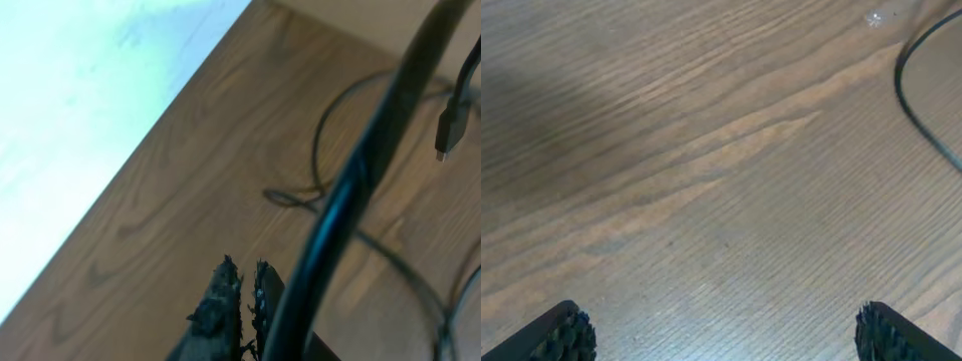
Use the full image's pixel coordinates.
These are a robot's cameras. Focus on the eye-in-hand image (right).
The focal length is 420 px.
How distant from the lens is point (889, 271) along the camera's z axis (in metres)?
0.317

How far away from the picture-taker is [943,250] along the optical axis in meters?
0.332

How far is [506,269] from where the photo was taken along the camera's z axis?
25.9cm

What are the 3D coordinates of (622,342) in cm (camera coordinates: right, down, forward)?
(-6.2, 10.2, 26.3)

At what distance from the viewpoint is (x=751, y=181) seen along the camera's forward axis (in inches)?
12.25

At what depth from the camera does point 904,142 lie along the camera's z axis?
352mm

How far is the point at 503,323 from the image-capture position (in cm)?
25.1

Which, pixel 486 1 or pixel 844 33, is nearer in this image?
pixel 486 1

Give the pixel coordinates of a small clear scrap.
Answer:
[896,4]

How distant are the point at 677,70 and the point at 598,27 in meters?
0.067

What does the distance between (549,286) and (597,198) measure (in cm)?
6.3

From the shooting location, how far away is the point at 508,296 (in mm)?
255

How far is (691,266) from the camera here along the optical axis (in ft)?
0.935

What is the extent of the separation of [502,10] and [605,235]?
0.595 ft

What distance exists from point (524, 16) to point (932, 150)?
34.3 cm

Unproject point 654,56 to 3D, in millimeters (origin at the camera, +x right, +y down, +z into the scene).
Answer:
(-51, -95, 320)

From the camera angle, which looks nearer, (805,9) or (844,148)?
(844,148)

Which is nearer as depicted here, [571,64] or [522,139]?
[522,139]
